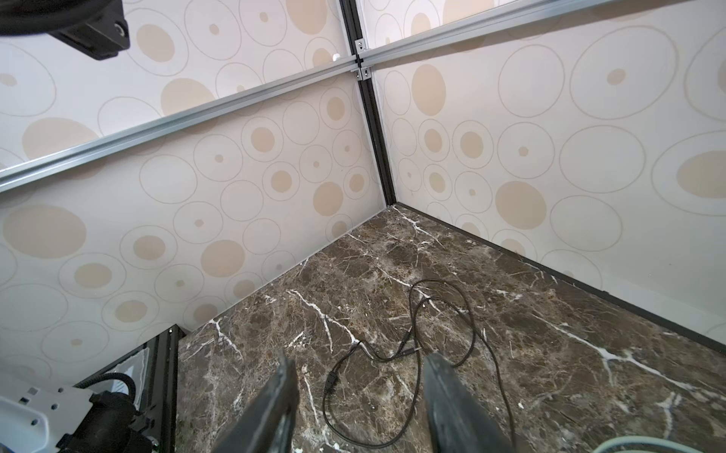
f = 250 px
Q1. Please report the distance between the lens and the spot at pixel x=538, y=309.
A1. 448mm from the camera.

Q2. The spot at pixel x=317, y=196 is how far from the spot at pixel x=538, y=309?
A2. I get 602mm.

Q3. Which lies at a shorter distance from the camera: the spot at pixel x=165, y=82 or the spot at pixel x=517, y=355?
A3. The spot at pixel x=517, y=355, by the look of it.

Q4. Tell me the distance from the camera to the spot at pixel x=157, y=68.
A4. That's 506mm.

